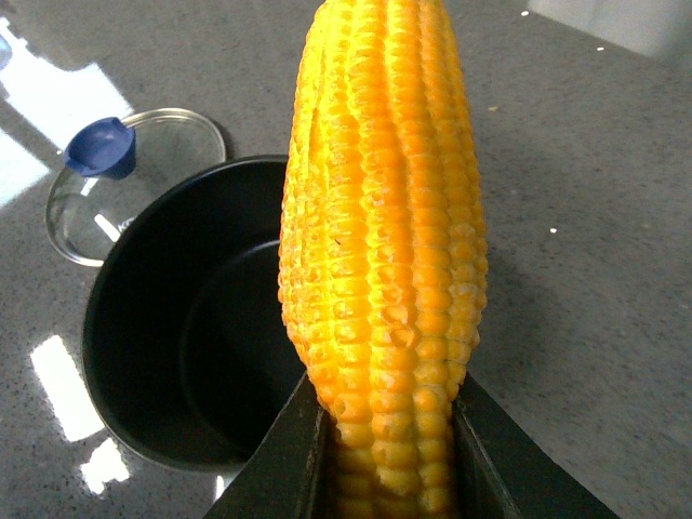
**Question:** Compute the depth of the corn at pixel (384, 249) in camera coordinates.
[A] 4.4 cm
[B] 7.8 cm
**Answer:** [B]

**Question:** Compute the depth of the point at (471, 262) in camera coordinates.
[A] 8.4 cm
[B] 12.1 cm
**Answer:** [A]

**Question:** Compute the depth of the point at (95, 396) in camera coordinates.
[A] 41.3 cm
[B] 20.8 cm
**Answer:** [B]

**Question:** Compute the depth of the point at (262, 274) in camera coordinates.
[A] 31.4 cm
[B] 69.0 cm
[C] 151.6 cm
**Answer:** [A]

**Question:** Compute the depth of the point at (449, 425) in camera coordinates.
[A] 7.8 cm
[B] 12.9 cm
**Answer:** [A]

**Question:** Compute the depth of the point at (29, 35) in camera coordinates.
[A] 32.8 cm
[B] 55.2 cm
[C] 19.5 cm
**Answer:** [B]

